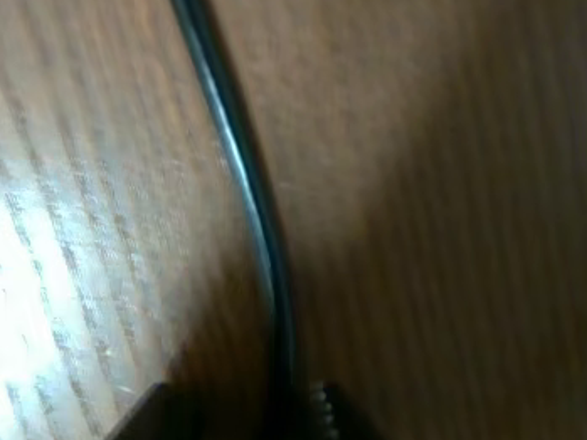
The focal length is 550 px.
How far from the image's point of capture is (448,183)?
98 mm

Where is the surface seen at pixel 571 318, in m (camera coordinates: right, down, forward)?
(0.051, 0.018, 0.105)

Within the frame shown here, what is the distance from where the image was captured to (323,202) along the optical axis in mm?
96

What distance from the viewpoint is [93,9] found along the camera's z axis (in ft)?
0.282

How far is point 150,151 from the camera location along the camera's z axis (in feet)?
0.296

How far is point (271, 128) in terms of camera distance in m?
0.093

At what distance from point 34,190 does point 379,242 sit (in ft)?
0.196

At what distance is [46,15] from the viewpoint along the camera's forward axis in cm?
8.5

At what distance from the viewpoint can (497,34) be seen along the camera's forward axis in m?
0.096

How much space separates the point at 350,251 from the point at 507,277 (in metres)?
0.029

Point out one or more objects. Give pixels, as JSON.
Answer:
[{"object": "black cable", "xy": [251, 205]}]

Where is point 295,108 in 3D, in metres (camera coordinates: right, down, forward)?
(0.000, -0.019, 0.093)

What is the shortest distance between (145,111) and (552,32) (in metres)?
0.071

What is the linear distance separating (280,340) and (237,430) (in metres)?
0.019

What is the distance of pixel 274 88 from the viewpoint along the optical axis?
0.092 metres
